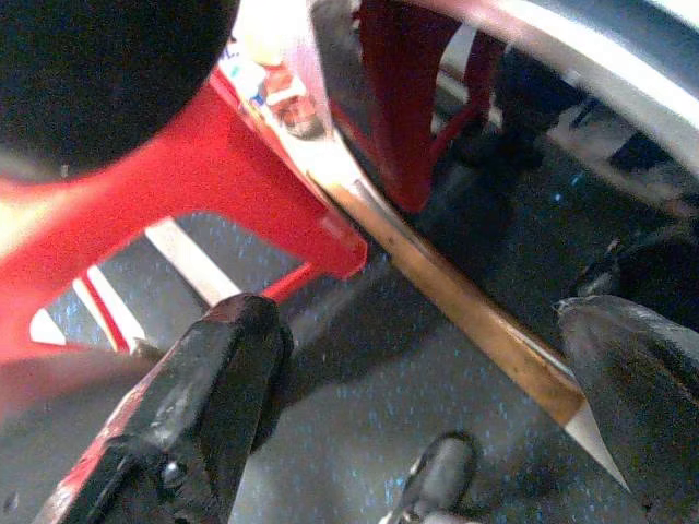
[INFO] 3D dist the spot at <334, 199> to the floor @ <360, 415>: 14.2 in.
[INFO] depth to the floor @ <360, 415>: 25.4 in.
[INFO] the spot at <95, 240> / the spot at <61, 223> distance: 1.1 in.
[INFO] the spot at <644, 78> camera range: 5.7 in.
